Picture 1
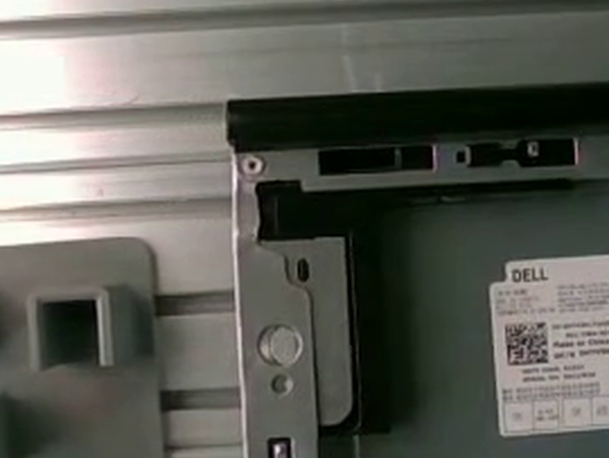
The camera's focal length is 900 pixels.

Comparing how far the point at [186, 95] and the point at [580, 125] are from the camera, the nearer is the point at [580, 125].
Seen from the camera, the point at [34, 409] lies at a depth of 14.3 inches.
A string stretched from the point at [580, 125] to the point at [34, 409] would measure 10.0 inches.
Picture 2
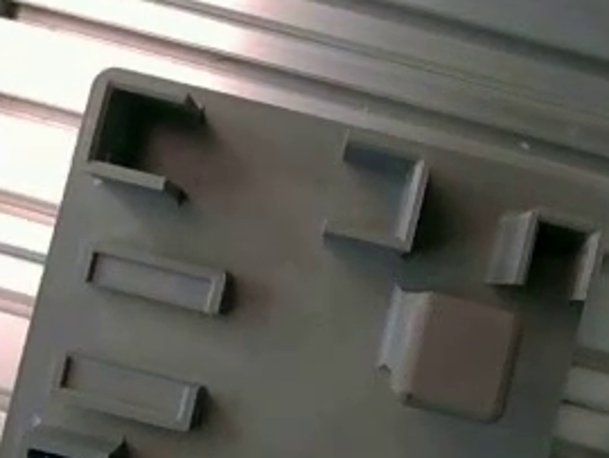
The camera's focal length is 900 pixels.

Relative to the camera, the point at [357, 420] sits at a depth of 14.2 inches.
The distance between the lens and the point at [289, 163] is 14.5 inches.
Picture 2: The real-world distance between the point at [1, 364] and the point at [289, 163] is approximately 5.7 inches.
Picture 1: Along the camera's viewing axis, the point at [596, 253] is 8.6 inches out.
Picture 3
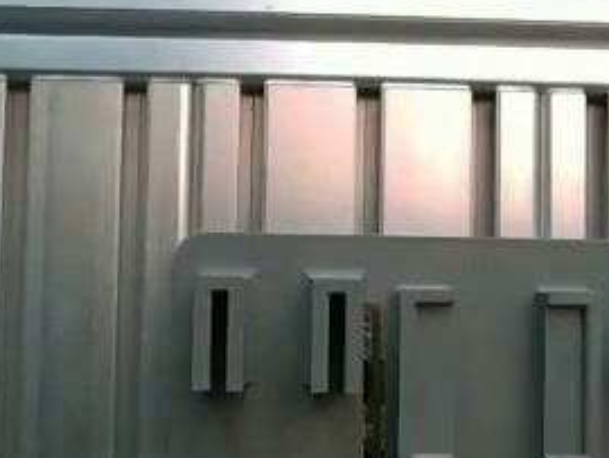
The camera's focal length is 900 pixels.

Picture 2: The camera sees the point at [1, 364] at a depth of 14.6 inches.
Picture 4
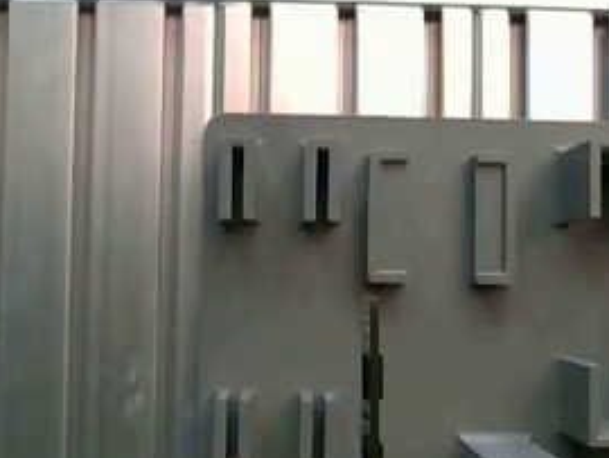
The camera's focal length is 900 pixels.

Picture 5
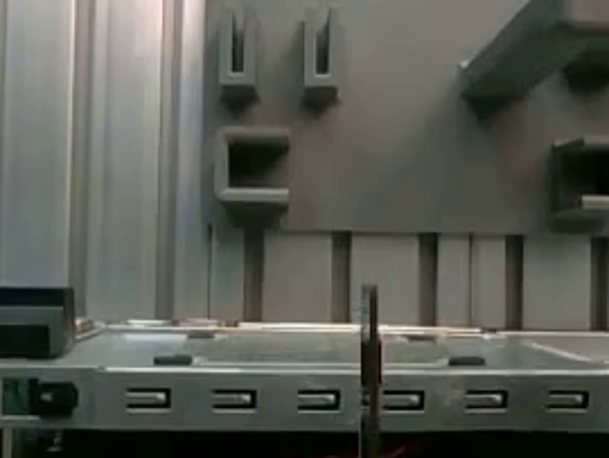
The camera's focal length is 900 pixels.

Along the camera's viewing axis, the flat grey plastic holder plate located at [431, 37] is 16.0 inches out.
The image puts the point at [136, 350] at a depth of 11.2 inches.
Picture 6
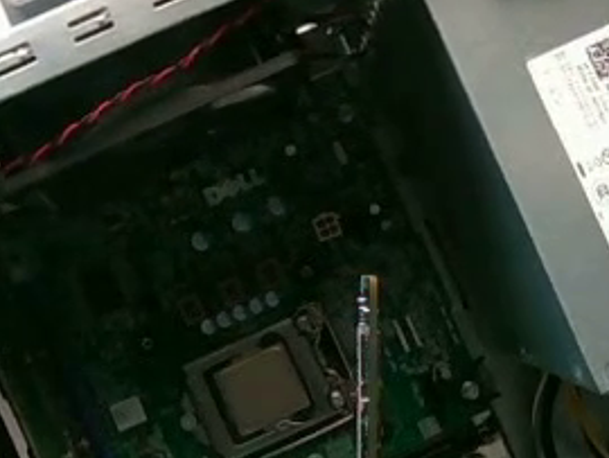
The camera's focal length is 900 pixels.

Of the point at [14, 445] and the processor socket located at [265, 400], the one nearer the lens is the point at [14, 445].
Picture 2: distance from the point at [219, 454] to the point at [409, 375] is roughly 6.2 inches
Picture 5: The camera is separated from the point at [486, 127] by 15.9 inches.
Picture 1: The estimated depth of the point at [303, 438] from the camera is 8.0 inches.
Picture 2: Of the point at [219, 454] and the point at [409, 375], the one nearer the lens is the point at [409, 375].
